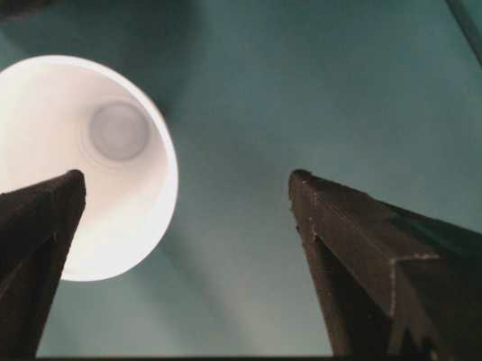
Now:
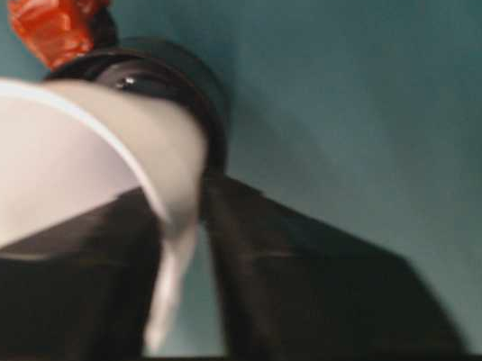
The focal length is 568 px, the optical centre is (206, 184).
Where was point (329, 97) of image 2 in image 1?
out of view
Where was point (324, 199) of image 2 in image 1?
[196, 4]
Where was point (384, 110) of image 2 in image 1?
out of view
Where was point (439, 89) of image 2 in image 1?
out of view
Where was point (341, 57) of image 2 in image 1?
out of view
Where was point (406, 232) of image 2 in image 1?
[288, 32]
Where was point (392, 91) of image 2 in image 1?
out of view
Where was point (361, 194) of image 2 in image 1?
out of view
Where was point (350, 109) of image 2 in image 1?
out of view
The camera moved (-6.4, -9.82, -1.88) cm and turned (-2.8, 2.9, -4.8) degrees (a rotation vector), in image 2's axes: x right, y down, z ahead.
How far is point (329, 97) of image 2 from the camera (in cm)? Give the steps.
In image 1: out of view, so can't triangulate
Estimated depth ≈ 24.6 cm
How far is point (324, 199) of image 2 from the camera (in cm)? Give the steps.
In image 1: (196, 4)
Lens distortion: small
Without the rotation = (196, 4) rotated by (2.8, -2.9, 4.8) degrees = (183, -29)
Parallax in y = -29 − 199 = -228 px
Pixels from centre = -29 − 184 = -213 px
Depth = (focal length × move down − pixels from centre × move ahead) / parallax = (568 × (-9.82) − (-213) × (-1.88)) / (-228) = (-5577.76 − 400.44) / (-228) = -5978.2 / (-228) = 26.2 cm
